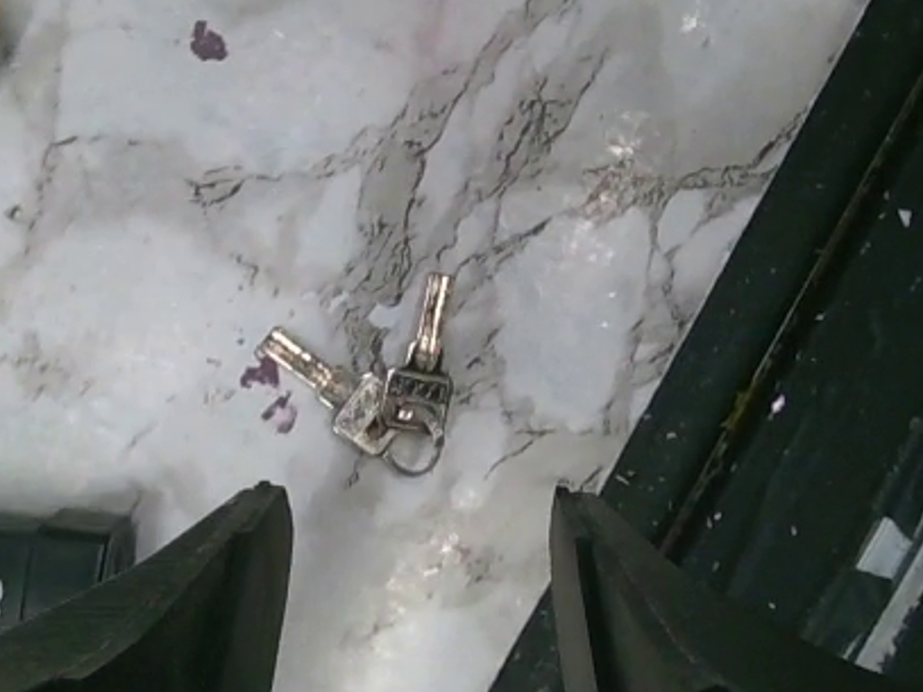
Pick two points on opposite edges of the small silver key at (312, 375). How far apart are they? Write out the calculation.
Physical size ≈ 3.6 cm
Edges: (263, 342), (384, 423)
Size in the image = √((384 − 263)² + (423 − 342)²) = 146 px
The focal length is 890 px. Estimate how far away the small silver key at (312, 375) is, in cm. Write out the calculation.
Depth = focal length × physical size / size in the image = 890 × 3.6 / 146 = 21.9 cm
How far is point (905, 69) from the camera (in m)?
0.236
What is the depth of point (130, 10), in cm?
20.5
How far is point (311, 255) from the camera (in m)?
0.219
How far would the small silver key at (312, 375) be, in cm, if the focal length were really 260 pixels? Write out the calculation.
Depth = focal length × physical size / size in the image = 260 × 3.6 / 146 = 6.4 cm
